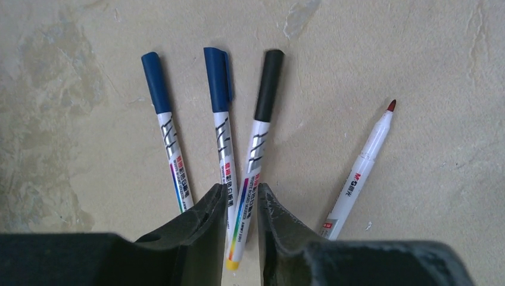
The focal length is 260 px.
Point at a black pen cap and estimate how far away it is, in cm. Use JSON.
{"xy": [274, 55], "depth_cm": 14.9}
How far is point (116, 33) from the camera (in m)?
0.190
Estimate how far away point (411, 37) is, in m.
0.139
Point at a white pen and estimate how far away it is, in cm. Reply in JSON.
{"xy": [363, 164], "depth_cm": 14.9}
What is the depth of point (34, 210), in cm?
24.3
